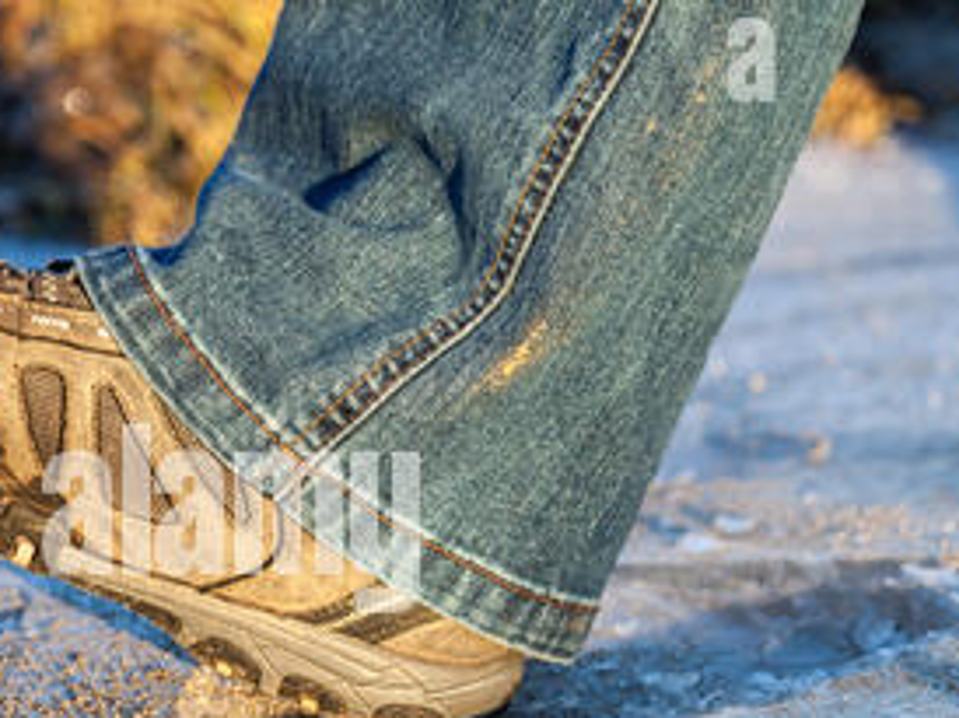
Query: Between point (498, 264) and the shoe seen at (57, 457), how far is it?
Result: 0.149 m
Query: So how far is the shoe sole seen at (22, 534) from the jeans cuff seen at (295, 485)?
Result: 0.093 m
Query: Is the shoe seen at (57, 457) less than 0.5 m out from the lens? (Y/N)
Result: N
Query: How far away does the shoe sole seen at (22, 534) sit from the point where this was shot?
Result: 0.776 m
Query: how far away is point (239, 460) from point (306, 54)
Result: 0.144 m
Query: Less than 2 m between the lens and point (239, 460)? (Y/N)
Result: Y
